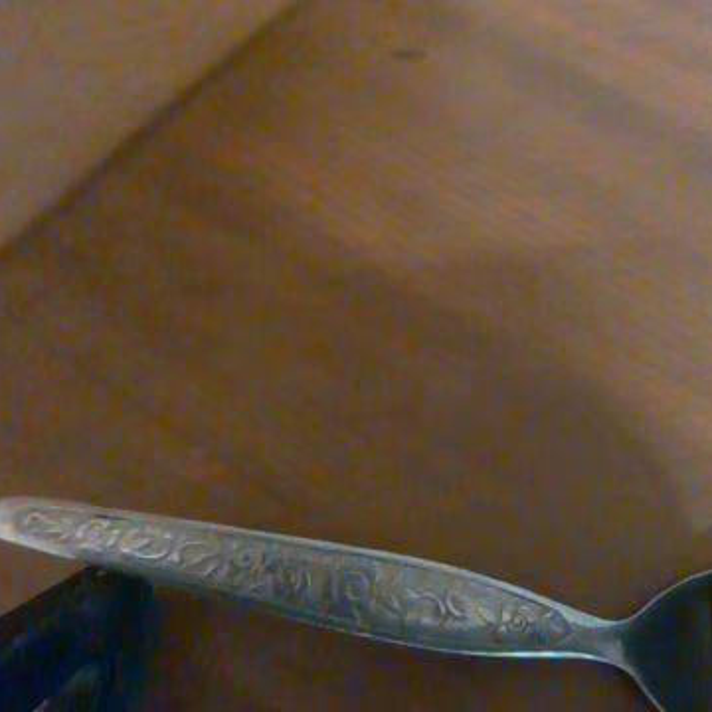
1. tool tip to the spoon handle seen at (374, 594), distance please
approx. 1.0 cm
